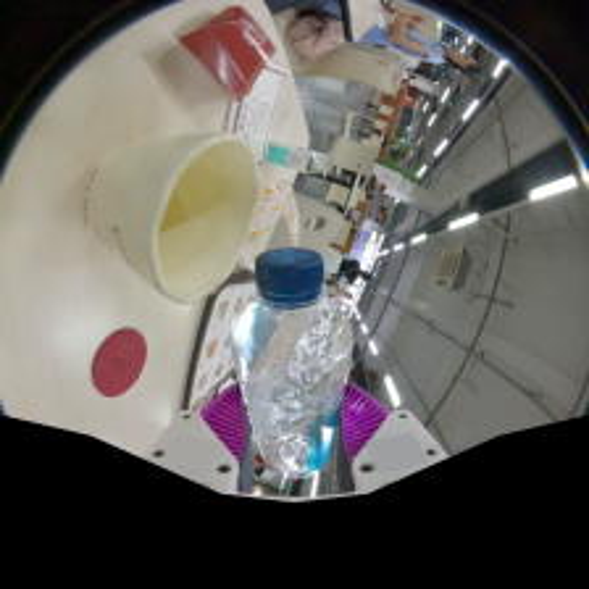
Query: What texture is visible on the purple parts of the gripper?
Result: The purple parts have a ribbed texture of closely spaced ridges.
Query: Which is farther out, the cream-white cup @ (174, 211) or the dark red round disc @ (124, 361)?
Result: The dark red round disc
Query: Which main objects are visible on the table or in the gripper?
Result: A bottle, a cup, a round disc, a box-like object and printed paper.
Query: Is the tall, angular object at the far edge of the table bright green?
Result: No, it is red.
